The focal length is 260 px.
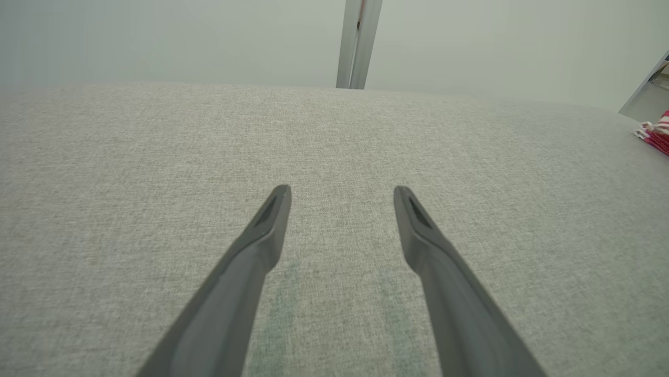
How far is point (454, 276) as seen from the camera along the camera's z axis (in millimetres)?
66

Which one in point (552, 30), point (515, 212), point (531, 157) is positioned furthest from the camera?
point (552, 30)

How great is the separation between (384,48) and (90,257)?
2.082ft

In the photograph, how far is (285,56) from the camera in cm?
56.9

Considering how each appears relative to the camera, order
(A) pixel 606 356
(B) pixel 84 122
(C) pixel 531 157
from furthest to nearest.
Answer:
(C) pixel 531 157, (B) pixel 84 122, (A) pixel 606 356

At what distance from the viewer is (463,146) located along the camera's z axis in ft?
0.785

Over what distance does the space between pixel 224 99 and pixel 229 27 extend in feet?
1.150

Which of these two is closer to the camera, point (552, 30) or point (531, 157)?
point (531, 157)

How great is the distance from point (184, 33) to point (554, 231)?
0.656 metres

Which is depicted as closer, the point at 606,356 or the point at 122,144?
the point at 606,356

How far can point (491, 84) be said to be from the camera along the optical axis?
0.705 metres

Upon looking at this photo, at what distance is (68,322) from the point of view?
0.100m

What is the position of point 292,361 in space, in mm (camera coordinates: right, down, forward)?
(-17, 74, 102)

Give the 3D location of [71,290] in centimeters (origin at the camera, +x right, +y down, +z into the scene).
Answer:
(-12.0, 5.1, 10.9)

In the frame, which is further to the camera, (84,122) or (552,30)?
(552,30)

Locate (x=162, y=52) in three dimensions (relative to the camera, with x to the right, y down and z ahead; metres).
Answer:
(-0.359, -0.265, 0.519)

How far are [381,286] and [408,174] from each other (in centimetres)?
9.5

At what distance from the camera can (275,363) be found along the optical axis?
0.331ft

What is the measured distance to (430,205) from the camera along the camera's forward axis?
0.175 m

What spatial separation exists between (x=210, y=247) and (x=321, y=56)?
0.552m

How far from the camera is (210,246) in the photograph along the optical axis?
133 millimetres

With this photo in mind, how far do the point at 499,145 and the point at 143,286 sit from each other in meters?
0.299

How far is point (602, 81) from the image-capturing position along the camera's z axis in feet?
2.505
